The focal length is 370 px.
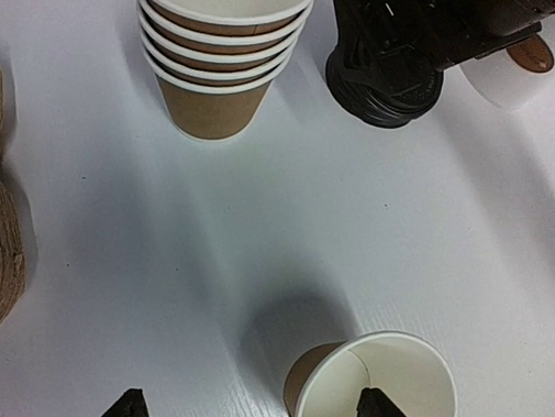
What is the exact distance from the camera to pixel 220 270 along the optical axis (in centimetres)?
24.9

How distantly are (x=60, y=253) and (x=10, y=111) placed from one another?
13.5 cm

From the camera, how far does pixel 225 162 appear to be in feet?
0.889

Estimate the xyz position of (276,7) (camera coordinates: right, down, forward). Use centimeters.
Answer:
(0.0, -9.1, 15.3)

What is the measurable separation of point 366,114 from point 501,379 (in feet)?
0.851

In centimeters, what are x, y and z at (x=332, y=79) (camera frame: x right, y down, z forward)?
(4.7, -10.8, 30.2)

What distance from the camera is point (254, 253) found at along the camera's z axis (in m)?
0.256

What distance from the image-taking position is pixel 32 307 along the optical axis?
0.215 m

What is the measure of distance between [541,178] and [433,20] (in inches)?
11.10

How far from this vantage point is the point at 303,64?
310 millimetres

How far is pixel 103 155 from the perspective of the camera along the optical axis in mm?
255

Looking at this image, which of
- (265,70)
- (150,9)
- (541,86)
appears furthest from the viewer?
(541,86)

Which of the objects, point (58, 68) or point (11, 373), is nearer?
point (11, 373)

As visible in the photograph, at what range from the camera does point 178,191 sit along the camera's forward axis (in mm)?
258

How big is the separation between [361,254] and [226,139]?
0.432ft

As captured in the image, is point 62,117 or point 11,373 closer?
point 11,373

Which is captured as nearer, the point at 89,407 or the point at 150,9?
the point at 150,9

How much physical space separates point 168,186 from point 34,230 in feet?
0.347

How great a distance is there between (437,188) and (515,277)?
11.6 centimetres

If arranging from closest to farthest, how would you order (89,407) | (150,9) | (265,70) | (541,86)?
(150,9) → (265,70) → (89,407) → (541,86)

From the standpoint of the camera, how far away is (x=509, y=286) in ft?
0.956

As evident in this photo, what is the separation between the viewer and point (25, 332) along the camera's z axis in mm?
209

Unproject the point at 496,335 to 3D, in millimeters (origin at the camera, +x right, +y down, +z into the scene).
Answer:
(192, 108, 276)
